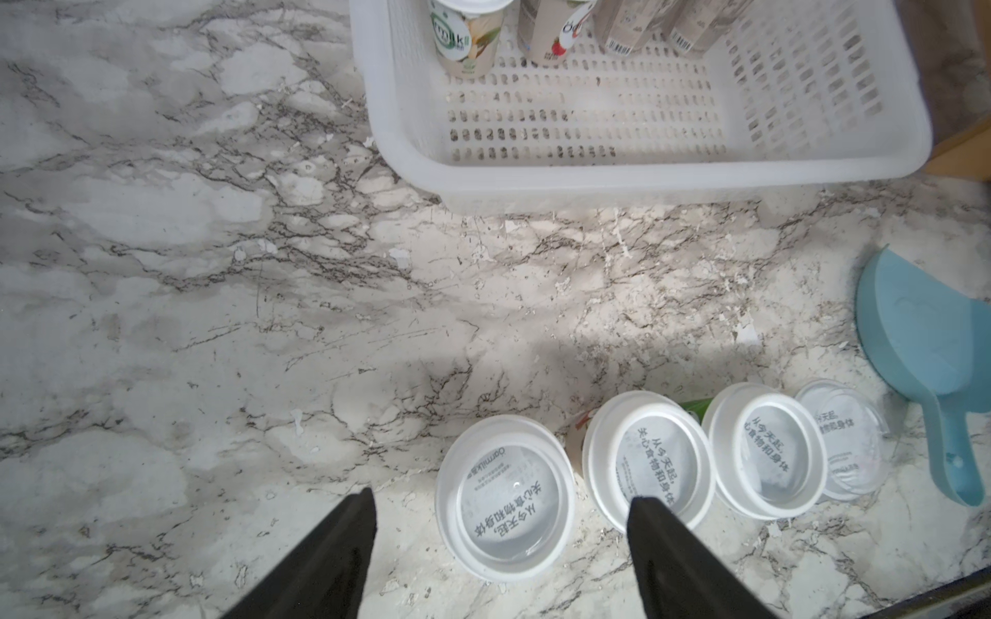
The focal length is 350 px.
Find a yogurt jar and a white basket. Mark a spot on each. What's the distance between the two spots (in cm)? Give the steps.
Yogurt jar: pixel (638, 450), depth ≈ 18.2 cm
White basket: pixel (800, 106), depth ≈ 25.9 cm
Gap in the image plane ≈ 26.1 cm
Depth gap = 25.9 − 18.2 = 7.7 cm
Total distance = √(gap in the image plane² + depth gap²) = √(26.1² + 7.7²) = 27.2 cm
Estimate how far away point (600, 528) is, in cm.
24.3
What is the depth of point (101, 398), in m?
0.21
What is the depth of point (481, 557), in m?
0.16
